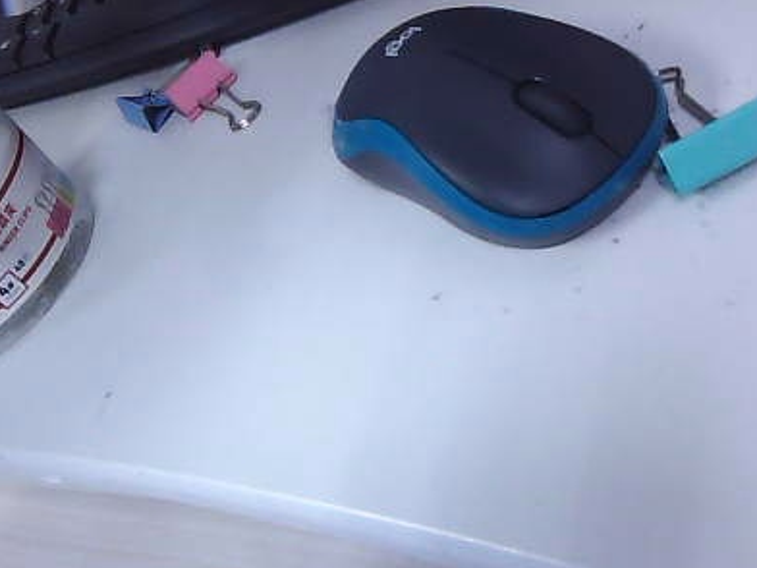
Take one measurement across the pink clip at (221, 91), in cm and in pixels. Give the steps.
True size ≈ 2.5 cm
Endpoints: (193, 120), (237, 76)
Size in pixels = √((237 − 193)² + (120 − 76)²) = 62 px
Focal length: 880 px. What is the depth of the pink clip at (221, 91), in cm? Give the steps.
Depth = focal length × true size / size in pixels = 880 × 2.5 / 62 = 35.5 cm
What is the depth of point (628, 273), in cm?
20.5
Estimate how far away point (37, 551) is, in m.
0.343
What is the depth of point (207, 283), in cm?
28.6
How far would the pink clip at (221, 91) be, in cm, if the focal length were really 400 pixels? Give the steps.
Depth = focal length × true size / size in pixels = 400 × 2.5 / 62 = 16.1 cm
